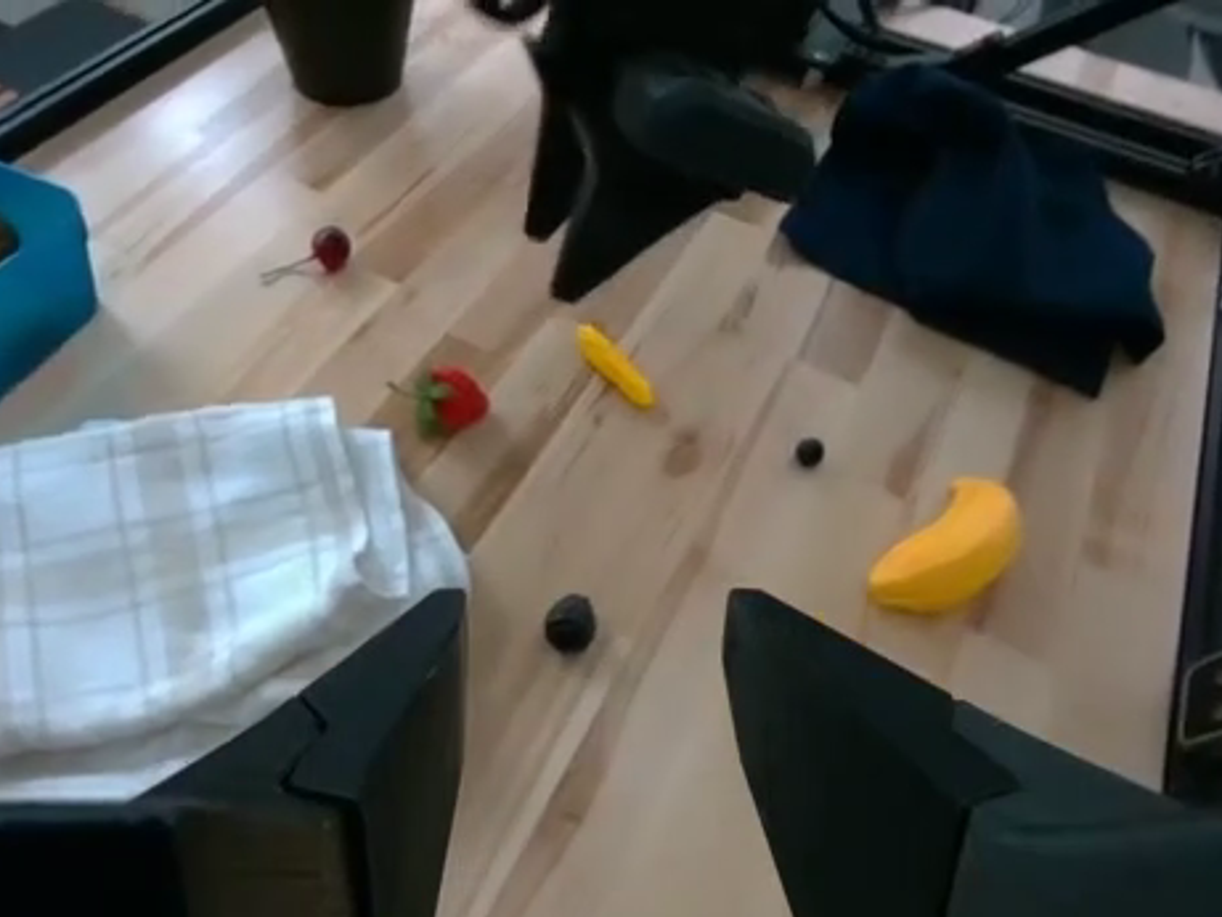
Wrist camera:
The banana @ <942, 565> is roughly 3.7 cm across.
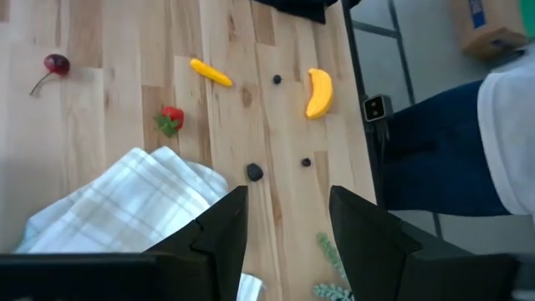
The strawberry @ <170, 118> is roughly 3.2 cm across.
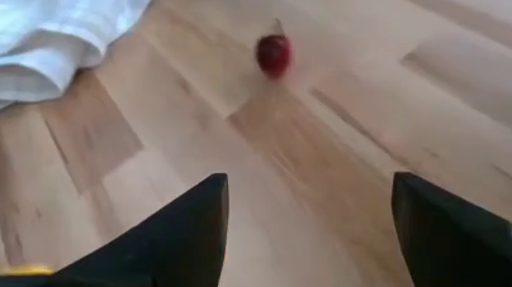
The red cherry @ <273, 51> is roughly 1.9 cm across.
